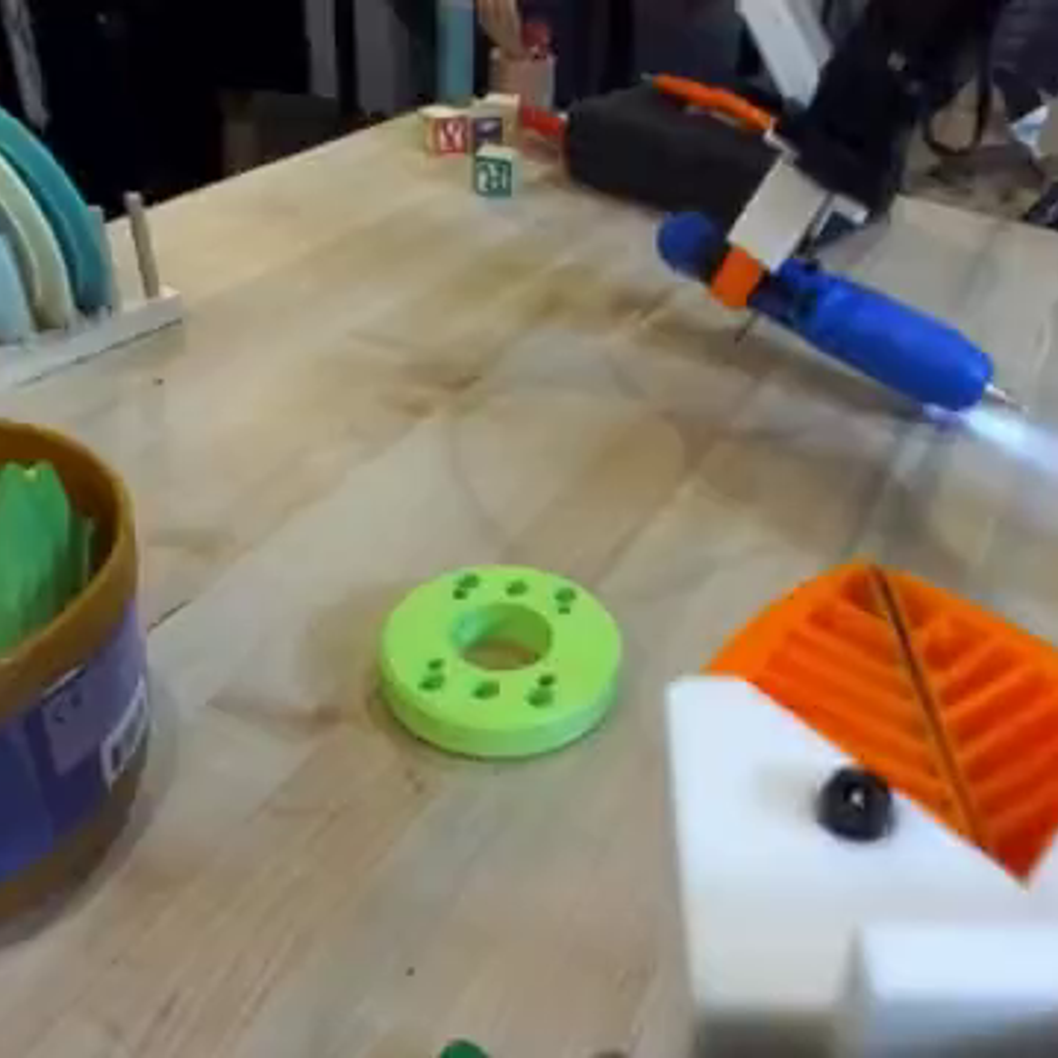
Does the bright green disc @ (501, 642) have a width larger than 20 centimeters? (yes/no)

no

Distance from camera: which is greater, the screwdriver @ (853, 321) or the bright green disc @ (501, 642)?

the screwdriver

